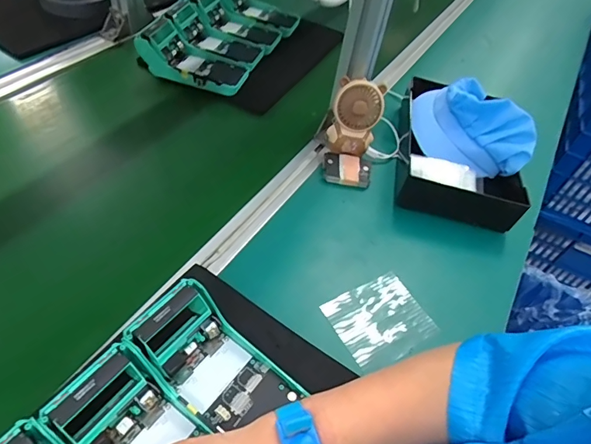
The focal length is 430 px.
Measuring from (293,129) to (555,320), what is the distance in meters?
0.538

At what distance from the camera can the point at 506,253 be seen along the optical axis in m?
0.573

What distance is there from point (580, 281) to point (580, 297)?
1.799ft

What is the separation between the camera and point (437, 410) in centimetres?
32.7

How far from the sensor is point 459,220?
1.861 ft

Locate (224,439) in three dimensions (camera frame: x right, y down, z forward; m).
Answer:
(-0.050, 0.154, 0.303)

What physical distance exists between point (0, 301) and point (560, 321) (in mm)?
887

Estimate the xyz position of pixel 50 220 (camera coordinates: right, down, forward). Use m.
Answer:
(-0.398, -0.002, 0.692)

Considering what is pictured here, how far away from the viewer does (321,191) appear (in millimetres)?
577

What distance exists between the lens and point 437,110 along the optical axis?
0.635 meters

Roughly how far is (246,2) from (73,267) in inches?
23.83

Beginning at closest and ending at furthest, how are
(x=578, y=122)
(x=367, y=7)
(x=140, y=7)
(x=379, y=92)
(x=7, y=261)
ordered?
(x=367, y=7) < (x=379, y=92) < (x=7, y=261) < (x=140, y=7) < (x=578, y=122)

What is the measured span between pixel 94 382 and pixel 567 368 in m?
0.335

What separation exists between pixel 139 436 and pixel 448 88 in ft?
1.941

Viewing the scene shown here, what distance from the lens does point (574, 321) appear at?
69.4cm

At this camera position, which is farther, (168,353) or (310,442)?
(168,353)

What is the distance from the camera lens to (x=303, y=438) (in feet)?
0.990

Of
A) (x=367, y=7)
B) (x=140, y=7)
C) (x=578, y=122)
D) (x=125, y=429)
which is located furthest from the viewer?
(x=578, y=122)

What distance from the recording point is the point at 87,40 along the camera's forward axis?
2.411 feet

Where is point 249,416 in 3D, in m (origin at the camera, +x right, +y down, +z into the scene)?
(-0.040, 0.169, 0.369)

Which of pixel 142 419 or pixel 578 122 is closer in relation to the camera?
pixel 142 419

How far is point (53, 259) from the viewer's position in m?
0.692

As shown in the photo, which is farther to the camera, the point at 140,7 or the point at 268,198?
the point at 140,7
